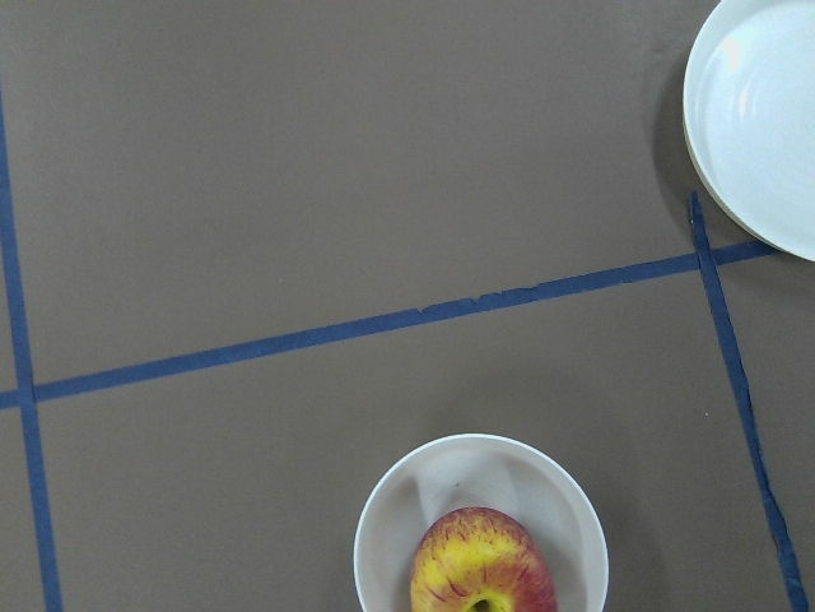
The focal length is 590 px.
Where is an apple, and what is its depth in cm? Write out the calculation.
Pixel: (476, 561)
Edge pixels: (414, 559), (543, 559)
Apparent size = 543 - 414 = 129 px
Physical size: about 6.5 cm
Distance from the camera = focal length * physical size / apparent size = 590 * 6.5 / 129 = 29.7 cm
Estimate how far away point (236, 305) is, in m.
0.361
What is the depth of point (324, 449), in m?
0.348
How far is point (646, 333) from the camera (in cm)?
34.8
